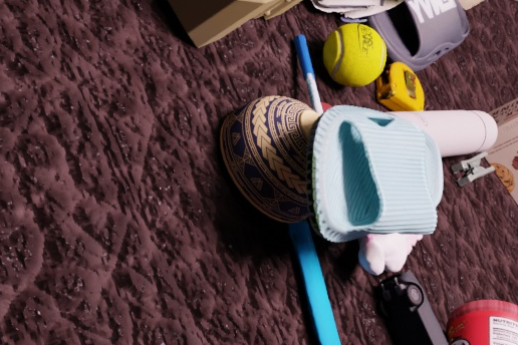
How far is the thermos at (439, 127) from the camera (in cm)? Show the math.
Edge pixels: (389, 115), (491, 116)
Physical size parallel to the image plane ≈ 11.5 cm
Size in the image = sqrt((491 - 389)^2 + (116 - 115)^2) = 102 px
Focal length ≈ 920 px
Distance = focal length * physical size / size in the image = 920 * 11.5 / 102 = 103.7 cm
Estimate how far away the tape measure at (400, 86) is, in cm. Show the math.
Edge pixels: (400, 62), (400, 111)
Physical size parallel to the image plane ≈ 5.6 cm
Size in the image = 111 - 62 = 49 px
Distance = focal length * physical size / size in the image = 920 * 5.6 / 49 = 105.1 cm
